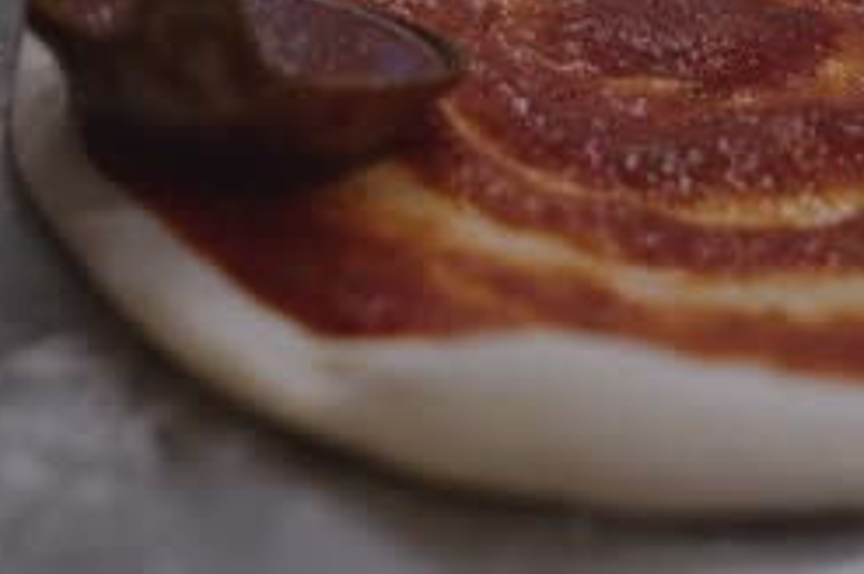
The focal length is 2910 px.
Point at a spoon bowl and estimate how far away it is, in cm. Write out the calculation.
Location: (243, 85)
Edge pixels: (29, 26), (435, 99)
Size in pixels = √((435 − 29)² + (99 − 26)²) = 413 px
True size ≈ 8.1 cm
Depth = focal length × true size / size in pixels = 2910 × 8.1 / 413 = 57.1 cm
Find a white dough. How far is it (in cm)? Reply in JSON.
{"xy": [757, 407], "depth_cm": 52.4}
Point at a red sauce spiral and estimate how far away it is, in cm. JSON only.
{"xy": [837, 103], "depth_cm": 62.0}
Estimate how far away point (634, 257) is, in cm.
56.4
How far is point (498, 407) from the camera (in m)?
0.52
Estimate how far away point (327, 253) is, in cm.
56.0
